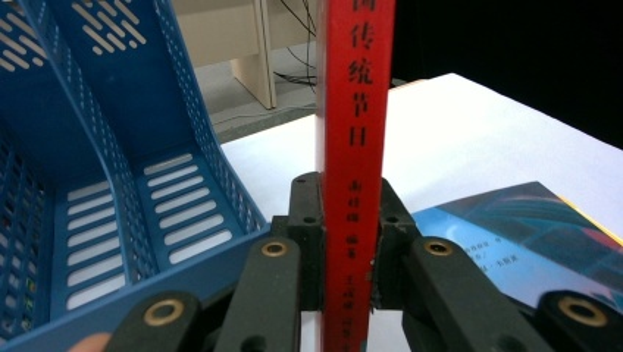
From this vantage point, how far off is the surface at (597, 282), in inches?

8.8in

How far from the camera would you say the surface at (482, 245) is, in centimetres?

25.0cm

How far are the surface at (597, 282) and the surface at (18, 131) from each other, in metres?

0.511m

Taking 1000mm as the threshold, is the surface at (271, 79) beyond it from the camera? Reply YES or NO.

YES

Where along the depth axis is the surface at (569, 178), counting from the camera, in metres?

0.357m

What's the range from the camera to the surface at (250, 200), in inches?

8.6in

